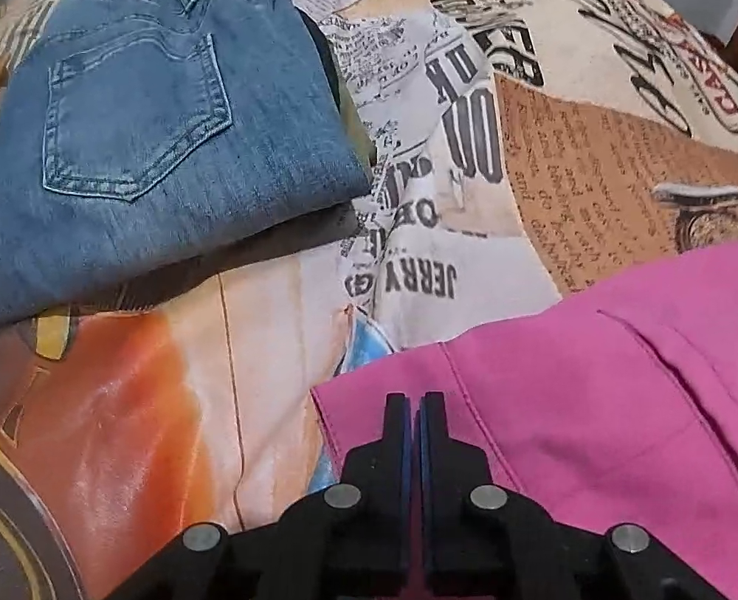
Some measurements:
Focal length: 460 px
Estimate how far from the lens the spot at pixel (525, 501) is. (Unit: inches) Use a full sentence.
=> The z-distance from the camera to the spot at pixel (525, 501) is 2.9 in.
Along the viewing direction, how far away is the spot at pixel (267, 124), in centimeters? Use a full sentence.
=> In this image, the depth of the spot at pixel (267, 124) is roughly 19.4 cm.
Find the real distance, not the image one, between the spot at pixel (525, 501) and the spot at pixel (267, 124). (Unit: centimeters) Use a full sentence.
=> The actual distance between the spot at pixel (525, 501) and the spot at pixel (267, 124) is close to 18.4 cm.
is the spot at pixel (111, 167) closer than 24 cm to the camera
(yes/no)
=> yes
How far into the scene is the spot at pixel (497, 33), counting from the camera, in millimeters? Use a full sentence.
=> The range from the camera to the spot at pixel (497, 33) is 248 mm.
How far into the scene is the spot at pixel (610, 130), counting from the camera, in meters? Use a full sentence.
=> The spot at pixel (610, 130) has a depth from the camera of 0.241 m.
